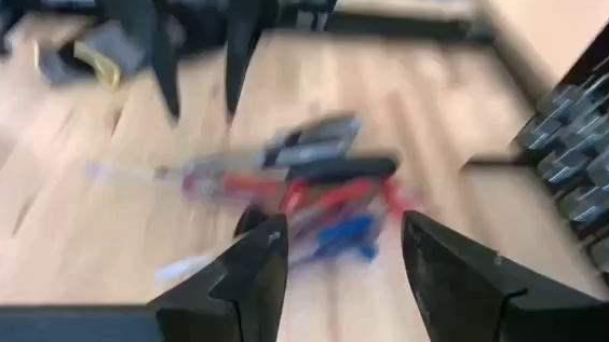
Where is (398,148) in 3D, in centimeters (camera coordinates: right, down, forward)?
(11.2, -2.7, 41.3)

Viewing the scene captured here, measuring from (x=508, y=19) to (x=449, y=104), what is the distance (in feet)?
1.110

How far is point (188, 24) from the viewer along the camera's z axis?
19.41 inches

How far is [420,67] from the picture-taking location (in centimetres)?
53.1

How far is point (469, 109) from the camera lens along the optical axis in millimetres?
475

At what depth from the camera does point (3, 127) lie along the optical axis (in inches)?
14.72

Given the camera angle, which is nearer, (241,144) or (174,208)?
(174,208)

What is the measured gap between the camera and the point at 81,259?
0.291 m

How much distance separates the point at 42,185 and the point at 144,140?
10.0cm

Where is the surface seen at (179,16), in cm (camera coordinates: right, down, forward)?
(-17.7, -21.9, 49.7)

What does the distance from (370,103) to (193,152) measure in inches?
9.23

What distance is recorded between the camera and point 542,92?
19.66 inches

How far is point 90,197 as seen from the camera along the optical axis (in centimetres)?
32.9

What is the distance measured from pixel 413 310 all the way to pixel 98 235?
0.910 feet

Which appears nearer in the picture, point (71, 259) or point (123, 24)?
point (123, 24)

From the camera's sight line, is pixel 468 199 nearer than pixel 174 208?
No

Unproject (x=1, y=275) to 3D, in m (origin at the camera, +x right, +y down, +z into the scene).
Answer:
(-0.239, 0.083, 0.276)

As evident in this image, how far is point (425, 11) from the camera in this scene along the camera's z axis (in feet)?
2.040

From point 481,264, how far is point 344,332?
22.9cm

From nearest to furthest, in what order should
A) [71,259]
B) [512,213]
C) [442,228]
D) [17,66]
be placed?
[442,228], [71,259], [512,213], [17,66]

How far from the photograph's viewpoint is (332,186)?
0.354 m

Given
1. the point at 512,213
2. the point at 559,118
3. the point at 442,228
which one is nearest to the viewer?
the point at 442,228

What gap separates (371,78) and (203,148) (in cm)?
26.1
